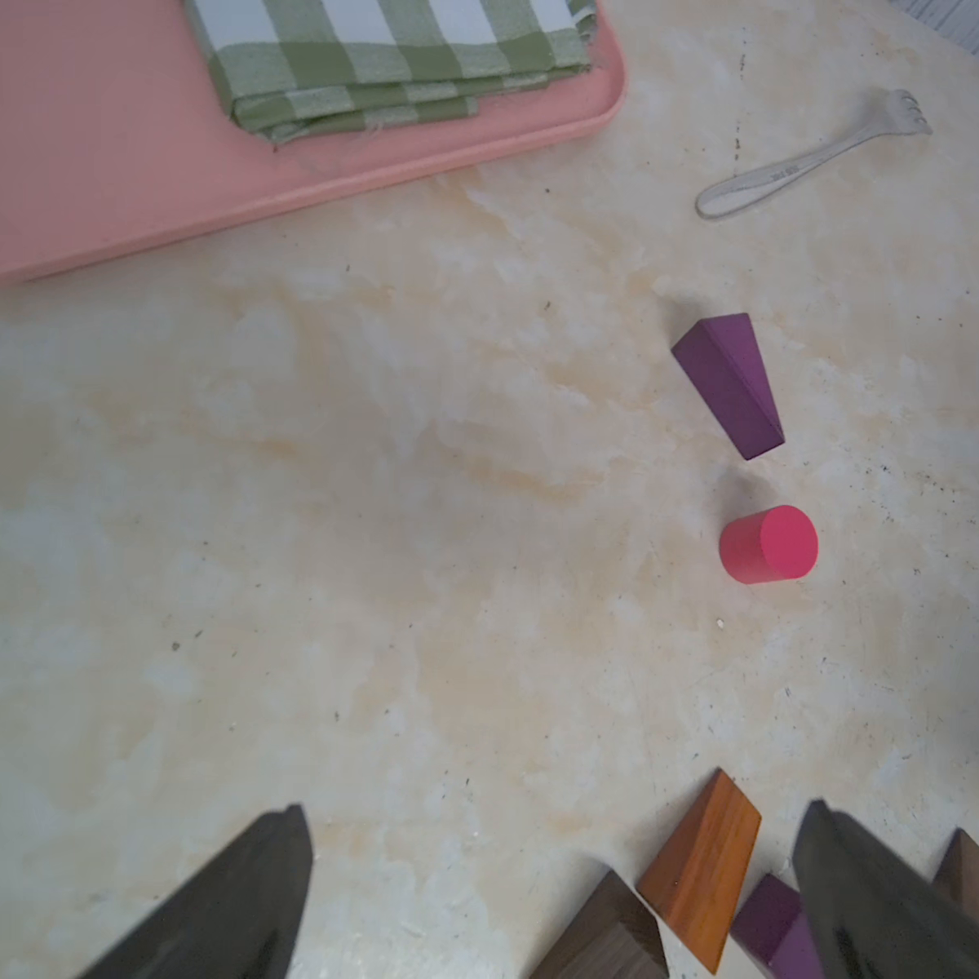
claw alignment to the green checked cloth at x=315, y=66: left: 0.089 m / up: 0.140 m
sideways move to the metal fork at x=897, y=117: right: 0.213 m
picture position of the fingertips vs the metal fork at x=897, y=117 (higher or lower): lower
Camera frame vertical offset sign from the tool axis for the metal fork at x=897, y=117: up
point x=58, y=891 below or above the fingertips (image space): below
